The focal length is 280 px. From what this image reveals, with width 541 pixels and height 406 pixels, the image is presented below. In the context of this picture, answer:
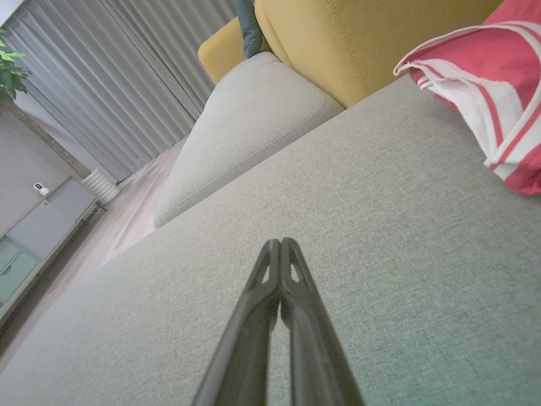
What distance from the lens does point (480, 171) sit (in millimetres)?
191

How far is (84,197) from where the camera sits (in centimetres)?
301.8

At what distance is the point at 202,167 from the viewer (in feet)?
2.356

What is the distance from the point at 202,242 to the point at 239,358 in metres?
0.288

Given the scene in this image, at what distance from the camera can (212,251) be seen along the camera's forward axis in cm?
30.6

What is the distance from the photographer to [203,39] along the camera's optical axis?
11.151 feet

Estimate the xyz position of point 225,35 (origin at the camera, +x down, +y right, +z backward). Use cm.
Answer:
(-148.3, -39.6, -257.3)

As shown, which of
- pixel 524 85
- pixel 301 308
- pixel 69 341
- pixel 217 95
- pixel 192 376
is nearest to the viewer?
pixel 301 308

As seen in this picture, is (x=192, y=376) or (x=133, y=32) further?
(x=133, y=32)

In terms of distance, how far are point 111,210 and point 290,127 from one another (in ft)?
9.814

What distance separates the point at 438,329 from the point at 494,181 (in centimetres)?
10.9

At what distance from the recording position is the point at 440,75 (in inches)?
8.83

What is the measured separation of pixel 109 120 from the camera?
380.6cm

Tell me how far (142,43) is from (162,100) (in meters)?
0.635

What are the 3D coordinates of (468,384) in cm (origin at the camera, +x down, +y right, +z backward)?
(8.4, 9.2, -11.7)

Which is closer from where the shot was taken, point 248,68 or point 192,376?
point 192,376

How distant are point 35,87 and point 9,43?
512 mm

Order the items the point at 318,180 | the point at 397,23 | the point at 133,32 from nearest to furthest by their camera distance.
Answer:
the point at 318,180, the point at 397,23, the point at 133,32

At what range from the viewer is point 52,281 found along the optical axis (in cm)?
225.1

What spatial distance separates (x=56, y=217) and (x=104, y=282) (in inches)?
106.69

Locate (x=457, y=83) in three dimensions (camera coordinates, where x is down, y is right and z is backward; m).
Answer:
(-0.089, 0.140, -0.207)

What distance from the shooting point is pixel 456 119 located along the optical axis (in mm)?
247

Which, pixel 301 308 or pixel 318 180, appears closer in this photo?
pixel 301 308
